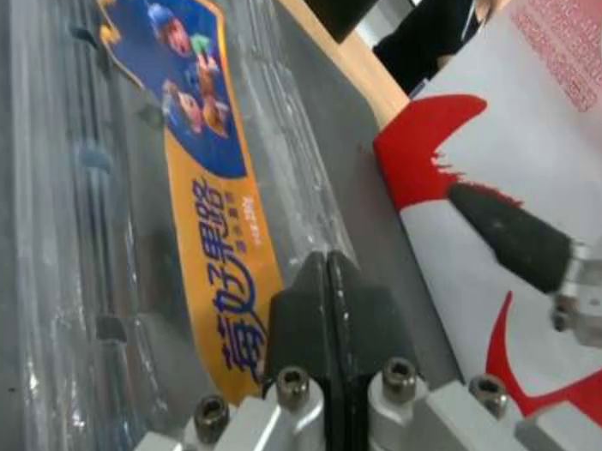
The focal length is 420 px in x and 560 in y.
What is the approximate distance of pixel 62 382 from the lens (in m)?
0.108

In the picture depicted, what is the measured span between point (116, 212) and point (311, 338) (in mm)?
76

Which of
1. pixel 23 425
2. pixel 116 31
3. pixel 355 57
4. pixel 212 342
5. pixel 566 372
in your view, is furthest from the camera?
pixel 355 57

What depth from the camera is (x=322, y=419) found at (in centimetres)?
9.1

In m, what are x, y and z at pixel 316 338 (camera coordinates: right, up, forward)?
(0.004, -0.022, 0.108)

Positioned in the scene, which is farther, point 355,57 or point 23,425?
point 355,57

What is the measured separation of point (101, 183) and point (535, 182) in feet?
0.886

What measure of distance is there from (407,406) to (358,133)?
0.330m

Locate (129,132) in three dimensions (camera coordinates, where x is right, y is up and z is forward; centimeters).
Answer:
(-6.5, 2.6, 15.5)

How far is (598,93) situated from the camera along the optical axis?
26.9 centimetres

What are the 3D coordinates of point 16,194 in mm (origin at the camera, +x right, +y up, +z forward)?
(-79, 7, 113)

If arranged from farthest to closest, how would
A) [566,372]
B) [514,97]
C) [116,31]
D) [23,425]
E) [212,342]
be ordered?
[514,97]
[566,372]
[116,31]
[212,342]
[23,425]

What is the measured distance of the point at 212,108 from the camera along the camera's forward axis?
0.167 meters

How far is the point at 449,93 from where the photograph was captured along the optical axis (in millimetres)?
355

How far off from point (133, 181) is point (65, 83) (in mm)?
37

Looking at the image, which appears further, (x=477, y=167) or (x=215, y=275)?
(x=477, y=167)

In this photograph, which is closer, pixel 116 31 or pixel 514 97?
pixel 116 31

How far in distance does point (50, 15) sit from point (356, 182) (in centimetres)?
22.6

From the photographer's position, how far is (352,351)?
0.104m

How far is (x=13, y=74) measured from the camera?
13.2 cm

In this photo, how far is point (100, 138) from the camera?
0.482 feet

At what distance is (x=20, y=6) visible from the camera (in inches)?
5.77

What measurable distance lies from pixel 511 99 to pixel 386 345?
262mm
